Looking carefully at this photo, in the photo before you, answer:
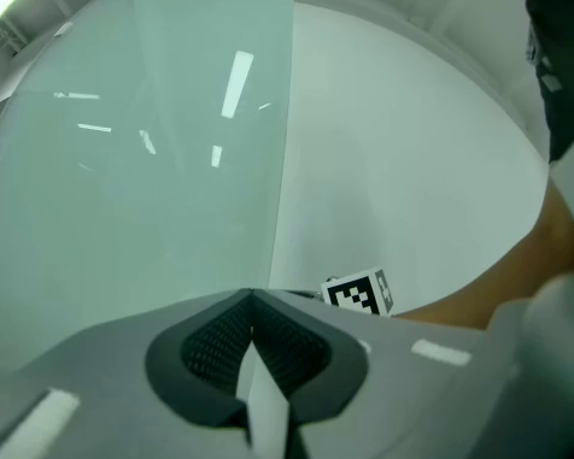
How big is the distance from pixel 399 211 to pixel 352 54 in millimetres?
569

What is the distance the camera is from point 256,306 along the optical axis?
0.101 metres

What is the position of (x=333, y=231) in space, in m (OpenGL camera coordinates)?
(0.108, -0.007, -0.428)

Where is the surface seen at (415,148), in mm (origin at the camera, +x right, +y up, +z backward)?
(401, 228, -480)

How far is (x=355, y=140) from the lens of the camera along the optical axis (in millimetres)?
447

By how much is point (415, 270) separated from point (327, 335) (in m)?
0.519

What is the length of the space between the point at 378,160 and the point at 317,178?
0.619ft

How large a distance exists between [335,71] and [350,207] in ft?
1.448

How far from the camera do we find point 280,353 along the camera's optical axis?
0.084 metres

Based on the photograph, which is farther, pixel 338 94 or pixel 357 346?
pixel 338 94

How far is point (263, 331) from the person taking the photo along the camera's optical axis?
97 millimetres

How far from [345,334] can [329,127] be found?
490mm

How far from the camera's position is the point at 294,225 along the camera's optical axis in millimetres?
410

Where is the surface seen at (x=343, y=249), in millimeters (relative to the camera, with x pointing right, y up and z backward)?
(131, -49, -431)

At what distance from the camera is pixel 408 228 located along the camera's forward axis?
18.22 inches

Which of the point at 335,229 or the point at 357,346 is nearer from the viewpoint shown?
the point at 357,346

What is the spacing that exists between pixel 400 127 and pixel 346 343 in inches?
25.29

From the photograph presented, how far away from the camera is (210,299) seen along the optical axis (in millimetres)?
90

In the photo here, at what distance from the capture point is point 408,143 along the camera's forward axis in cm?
47.8

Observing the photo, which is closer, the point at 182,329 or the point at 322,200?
the point at 182,329

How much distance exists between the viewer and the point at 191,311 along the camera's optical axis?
0.240ft
